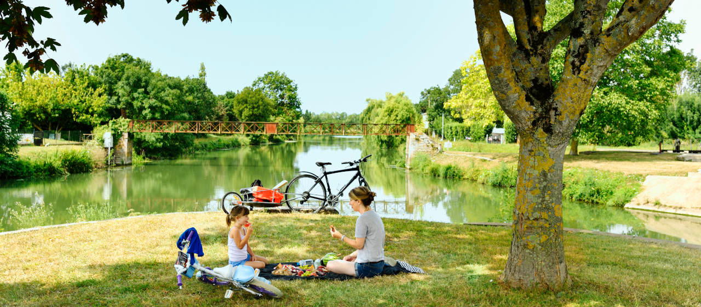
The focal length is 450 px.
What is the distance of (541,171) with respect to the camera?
4117 mm

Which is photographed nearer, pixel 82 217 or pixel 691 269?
pixel 691 269

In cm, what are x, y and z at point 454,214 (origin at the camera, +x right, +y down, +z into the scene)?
(318, 187, 1365)

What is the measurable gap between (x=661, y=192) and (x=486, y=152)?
15305 mm

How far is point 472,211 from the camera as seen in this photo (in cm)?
1421

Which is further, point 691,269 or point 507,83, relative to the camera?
point 691,269

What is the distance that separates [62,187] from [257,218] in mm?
15301

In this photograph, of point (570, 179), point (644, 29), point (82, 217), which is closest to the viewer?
point (644, 29)

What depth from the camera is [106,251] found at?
576 cm

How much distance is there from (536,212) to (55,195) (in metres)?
18.0

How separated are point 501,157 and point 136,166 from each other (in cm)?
2423

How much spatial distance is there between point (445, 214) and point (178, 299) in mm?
10746

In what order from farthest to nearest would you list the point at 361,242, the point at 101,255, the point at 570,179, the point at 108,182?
the point at 108,182
the point at 570,179
the point at 101,255
the point at 361,242

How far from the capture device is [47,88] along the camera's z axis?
32.9 m

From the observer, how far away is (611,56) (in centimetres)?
398

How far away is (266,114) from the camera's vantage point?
65625mm

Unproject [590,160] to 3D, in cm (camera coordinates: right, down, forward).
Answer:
(1191, 34, 2211)

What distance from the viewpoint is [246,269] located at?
405 centimetres

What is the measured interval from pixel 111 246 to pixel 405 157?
31.5 meters

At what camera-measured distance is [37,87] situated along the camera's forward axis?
3297cm

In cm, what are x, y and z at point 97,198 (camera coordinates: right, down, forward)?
(-929, 166, 1634)

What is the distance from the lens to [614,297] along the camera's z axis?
13.5 feet

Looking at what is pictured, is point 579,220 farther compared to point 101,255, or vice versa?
point 579,220
